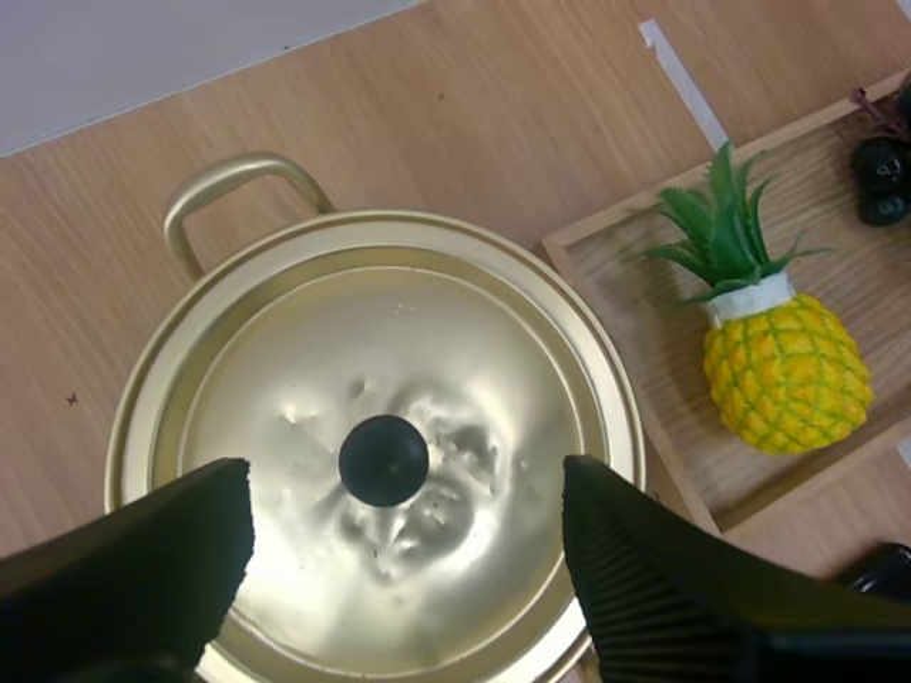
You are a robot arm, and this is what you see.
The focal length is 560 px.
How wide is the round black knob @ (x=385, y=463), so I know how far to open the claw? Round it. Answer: Around 0.03 m, I'd say.
